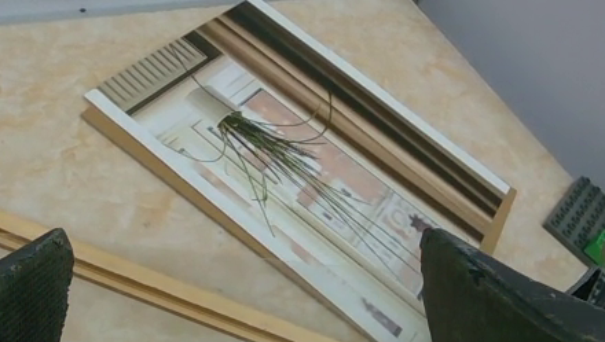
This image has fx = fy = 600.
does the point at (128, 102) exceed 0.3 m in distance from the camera Yes
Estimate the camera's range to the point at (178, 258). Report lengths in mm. 497 mm
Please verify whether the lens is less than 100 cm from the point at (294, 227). Yes
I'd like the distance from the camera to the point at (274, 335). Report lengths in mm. 478 mm
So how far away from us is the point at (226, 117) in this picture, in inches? 24.2 in
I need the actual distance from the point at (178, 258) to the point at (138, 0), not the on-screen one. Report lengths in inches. 13.6 in
